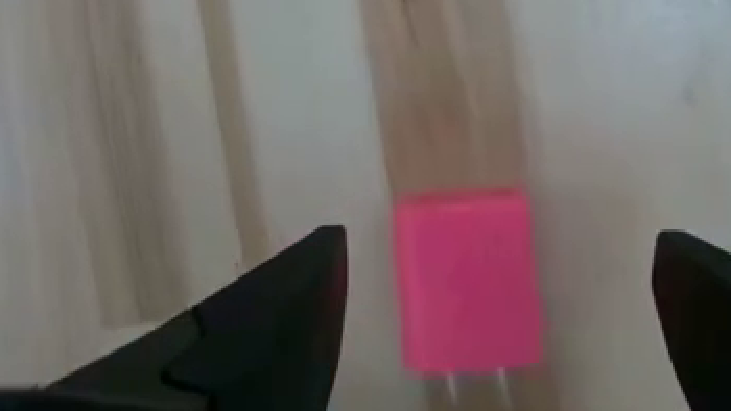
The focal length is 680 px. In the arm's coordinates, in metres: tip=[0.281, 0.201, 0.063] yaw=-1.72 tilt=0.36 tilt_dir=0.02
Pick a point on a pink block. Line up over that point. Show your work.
Pink block: at (466, 284)
Going straight down, the gripper lands at: (499, 223)
Gap right in the picture ≈ -0.007 m
Gap up in the picture ≈ -0.013 m
Picture right, in the arm's axes = (cos(yaw), sin(yaw)) = (cos(-1.72), sin(-1.72)) = (-0.149, -0.989)
Picture up, in the arm's axes = (-sin(yaw), cos(yaw)) = (0.989, -0.149)
Move = gap right · picture right + gap up · picture up = -0.007 · (-0.149, -0.989) + (-0.013) · (0.989, -0.149) = (-0.012, 0.009) m
Target = tip + move = (0.281, 0.201) + (-0.012, 0.009) = (0.269, 0.210) m
Length of the move = √((-0.012)² + 0.009²) = 0.015 m
Lined up already (within 0.02 m)? 0.015 < 0.02, so yes
